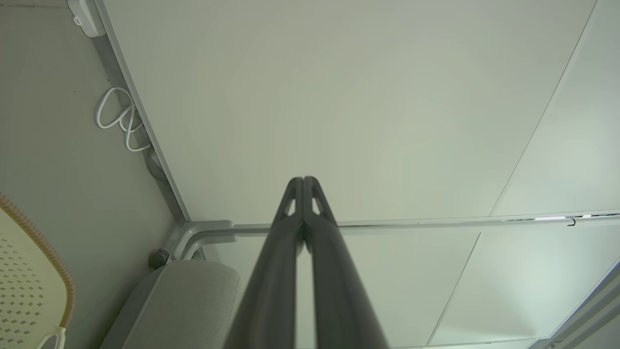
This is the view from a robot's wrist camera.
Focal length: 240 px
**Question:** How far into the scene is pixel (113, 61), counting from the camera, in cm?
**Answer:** 65.3 centimeters.

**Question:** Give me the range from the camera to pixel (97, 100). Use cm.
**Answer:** 59.8 centimeters.

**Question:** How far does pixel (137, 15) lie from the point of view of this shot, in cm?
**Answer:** 54.2 centimeters.

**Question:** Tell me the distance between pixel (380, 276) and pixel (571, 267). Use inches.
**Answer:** 34.6 inches.

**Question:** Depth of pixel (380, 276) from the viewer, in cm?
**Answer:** 107.8 centimeters.

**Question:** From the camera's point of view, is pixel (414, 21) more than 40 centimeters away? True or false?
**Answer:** True.

